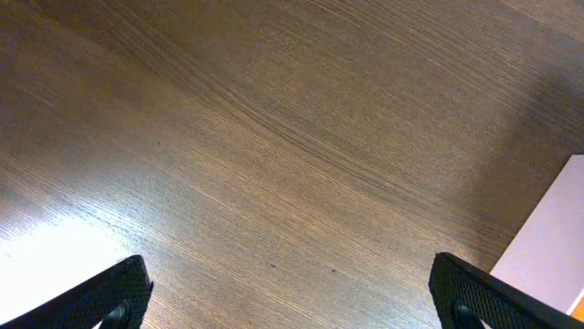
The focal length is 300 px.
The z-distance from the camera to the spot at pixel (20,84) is 379 mm.
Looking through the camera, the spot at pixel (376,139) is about 359 mm away.
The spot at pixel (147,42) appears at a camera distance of 371 mm.
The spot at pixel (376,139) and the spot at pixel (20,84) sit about 459 mm from each other.
